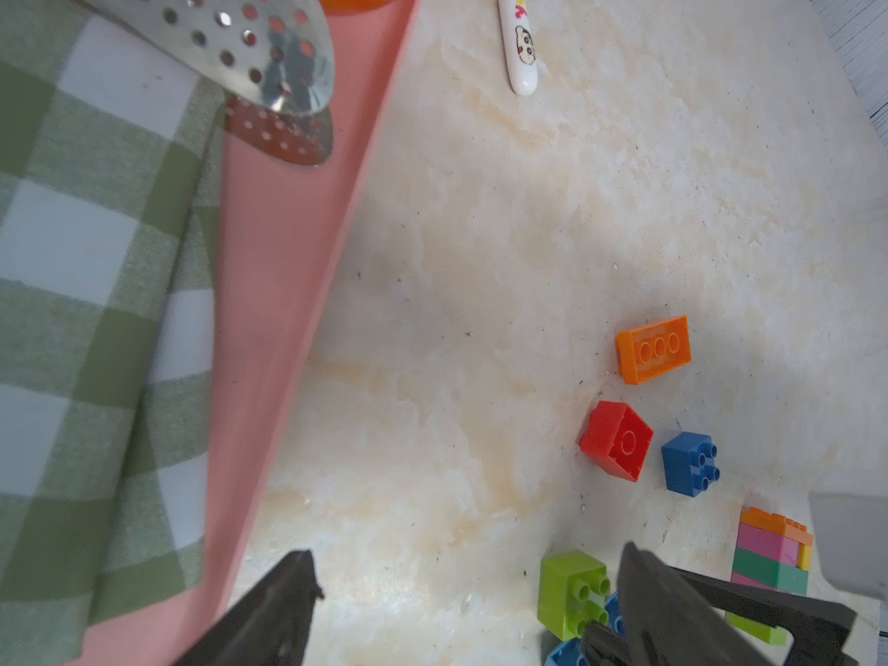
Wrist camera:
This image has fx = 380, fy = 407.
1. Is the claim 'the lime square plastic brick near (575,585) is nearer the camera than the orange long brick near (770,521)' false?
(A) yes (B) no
(B)
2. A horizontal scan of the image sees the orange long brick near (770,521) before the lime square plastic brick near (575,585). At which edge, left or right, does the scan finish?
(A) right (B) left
(B)
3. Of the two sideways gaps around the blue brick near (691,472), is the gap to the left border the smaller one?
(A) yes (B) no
(B)
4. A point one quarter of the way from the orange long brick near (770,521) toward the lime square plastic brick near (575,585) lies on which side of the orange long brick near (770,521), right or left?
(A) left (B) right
(A)
